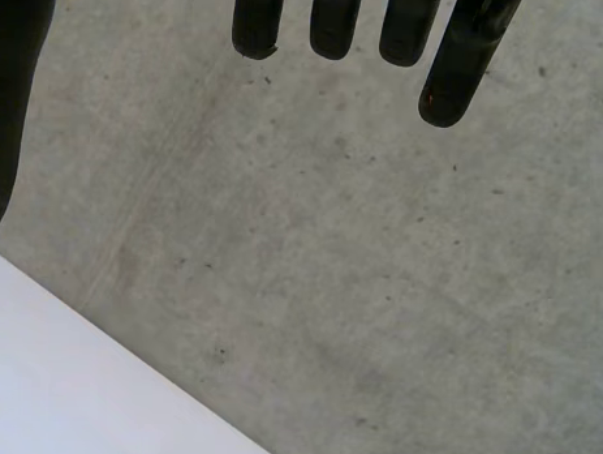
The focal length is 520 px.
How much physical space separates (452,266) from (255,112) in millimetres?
319

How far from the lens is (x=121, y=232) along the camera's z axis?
0.719 m

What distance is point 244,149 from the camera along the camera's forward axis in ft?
2.252

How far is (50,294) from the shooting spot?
73.5cm

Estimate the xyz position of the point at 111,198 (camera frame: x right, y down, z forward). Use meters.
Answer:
(-0.274, -0.040, 0.718)

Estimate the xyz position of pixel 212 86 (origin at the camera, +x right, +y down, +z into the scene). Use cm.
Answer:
(-12.1, -19.2, 68.6)

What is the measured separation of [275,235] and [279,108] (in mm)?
168

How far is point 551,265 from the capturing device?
25.22 inches

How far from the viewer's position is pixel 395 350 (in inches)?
26.63

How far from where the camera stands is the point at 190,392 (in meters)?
0.719

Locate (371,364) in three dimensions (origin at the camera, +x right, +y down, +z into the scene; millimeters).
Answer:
(88, 175, 682)

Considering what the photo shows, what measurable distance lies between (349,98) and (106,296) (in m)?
0.442

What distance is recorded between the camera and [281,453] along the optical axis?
70.9 centimetres

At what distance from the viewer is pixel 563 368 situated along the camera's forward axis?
2.127 ft

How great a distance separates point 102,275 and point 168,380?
0.578ft

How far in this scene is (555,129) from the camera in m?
0.627

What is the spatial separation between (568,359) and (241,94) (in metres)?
0.518

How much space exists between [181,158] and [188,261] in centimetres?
14.3
